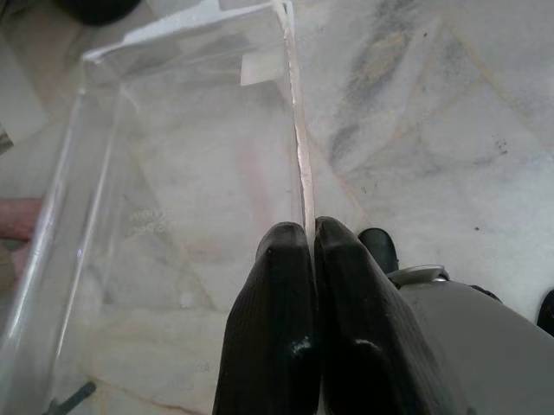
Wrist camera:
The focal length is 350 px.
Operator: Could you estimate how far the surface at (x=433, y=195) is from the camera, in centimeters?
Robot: 62.0 cm
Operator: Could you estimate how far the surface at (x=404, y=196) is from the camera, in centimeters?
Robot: 62.9 cm
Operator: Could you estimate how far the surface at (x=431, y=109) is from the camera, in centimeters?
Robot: 63.8 cm
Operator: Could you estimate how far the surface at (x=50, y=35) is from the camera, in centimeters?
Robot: 88.2 cm
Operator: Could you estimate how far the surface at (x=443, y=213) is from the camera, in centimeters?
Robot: 61.3 cm
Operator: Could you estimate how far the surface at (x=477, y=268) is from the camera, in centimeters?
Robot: 58.9 cm
